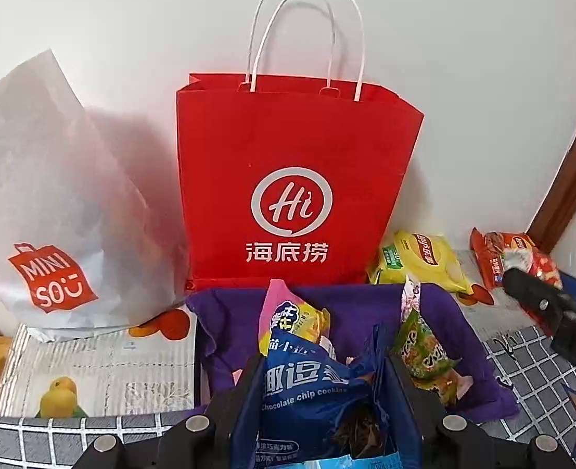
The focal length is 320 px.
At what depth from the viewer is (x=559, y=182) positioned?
48.3 cm

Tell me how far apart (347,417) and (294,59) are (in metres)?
0.35

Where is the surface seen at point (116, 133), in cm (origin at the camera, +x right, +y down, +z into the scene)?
(-21.0, -12.8, 33.9)

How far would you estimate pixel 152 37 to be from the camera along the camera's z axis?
0.28 metres

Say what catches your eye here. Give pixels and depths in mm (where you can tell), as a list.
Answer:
- purple fabric bin [440, 320]: 384 mm
- grey checked cloth [45, 445]
- white MINISO plastic bag [55, 211]: 223 mm
- red paper bag [294, 180]: 312 mm

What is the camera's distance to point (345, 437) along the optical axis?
0.09 metres

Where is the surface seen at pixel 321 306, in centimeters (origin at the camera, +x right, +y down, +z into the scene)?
(4.2, 9.1, 39.6)

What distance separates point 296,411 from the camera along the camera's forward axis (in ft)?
0.30

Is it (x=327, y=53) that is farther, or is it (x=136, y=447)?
(x=327, y=53)

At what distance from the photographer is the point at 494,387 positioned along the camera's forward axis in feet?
0.91

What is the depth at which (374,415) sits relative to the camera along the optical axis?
0.10 m

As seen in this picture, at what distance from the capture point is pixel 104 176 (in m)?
0.27

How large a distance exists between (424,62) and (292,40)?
6.72 inches

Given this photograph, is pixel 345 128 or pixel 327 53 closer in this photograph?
pixel 345 128

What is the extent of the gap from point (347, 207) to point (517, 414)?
1.106ft

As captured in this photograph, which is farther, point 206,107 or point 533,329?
point 533,329

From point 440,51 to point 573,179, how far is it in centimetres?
40.8

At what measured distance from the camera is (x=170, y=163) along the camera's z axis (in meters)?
0.38
